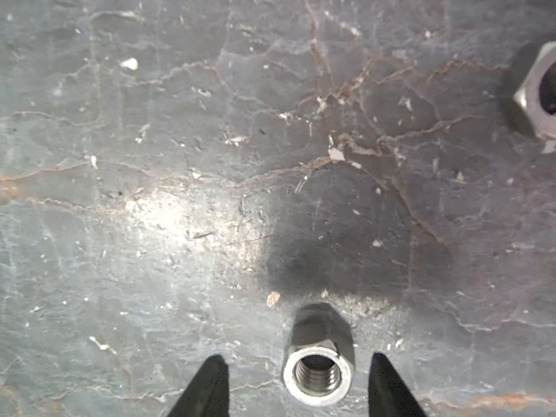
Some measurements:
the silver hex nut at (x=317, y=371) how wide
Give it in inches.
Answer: 1.0
